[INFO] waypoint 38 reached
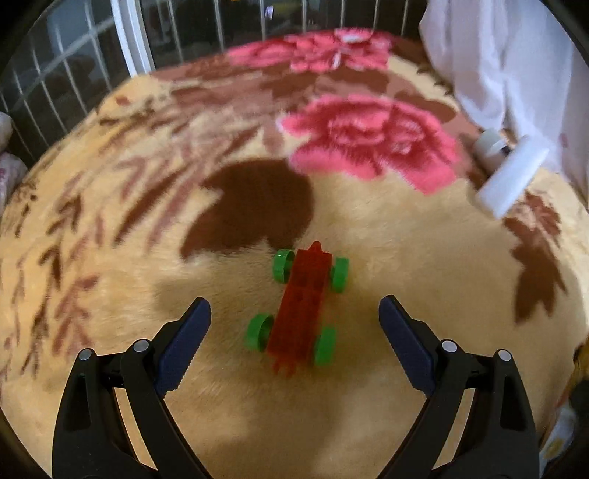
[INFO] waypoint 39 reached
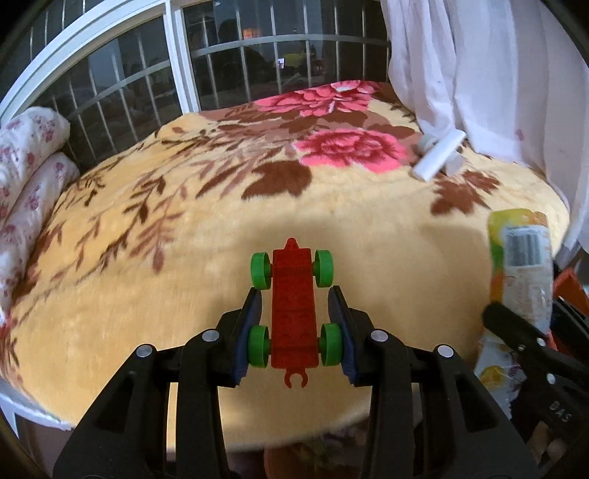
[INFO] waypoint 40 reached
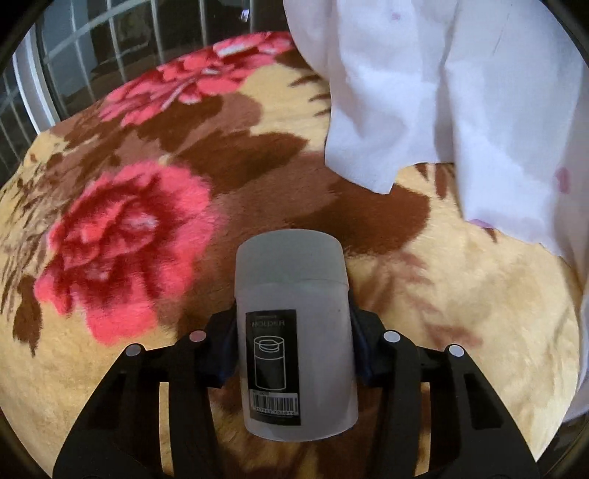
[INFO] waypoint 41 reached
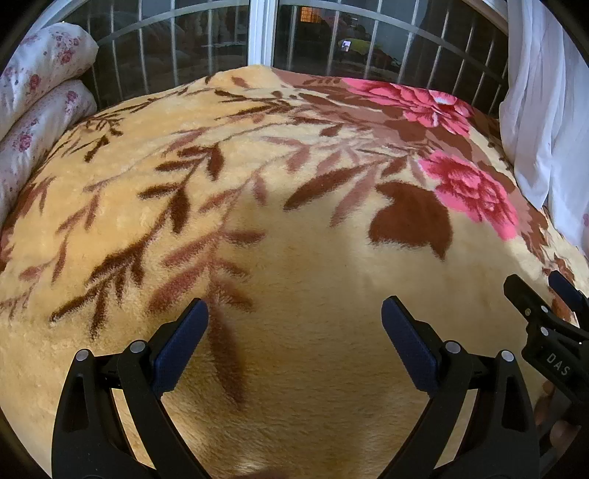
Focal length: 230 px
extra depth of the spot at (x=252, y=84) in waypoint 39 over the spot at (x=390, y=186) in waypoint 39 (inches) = 13.5
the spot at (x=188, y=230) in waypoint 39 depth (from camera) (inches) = 10.0
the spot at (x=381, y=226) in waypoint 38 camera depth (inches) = 6.0
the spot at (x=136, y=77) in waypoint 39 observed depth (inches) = 18.3
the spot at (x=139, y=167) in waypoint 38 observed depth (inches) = 7.2
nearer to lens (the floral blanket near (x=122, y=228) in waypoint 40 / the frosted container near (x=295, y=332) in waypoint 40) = frosted container
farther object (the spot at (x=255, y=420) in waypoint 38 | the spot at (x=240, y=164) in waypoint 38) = spot at (x=240, y=164) in waypoint 38
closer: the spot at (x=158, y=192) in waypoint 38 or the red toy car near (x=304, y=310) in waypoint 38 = red toy car near (x=304, y=310) in waypoint 38
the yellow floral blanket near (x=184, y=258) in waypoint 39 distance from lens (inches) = 8.2
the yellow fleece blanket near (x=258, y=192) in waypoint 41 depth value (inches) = 7.4
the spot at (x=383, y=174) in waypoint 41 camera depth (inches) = 8.7
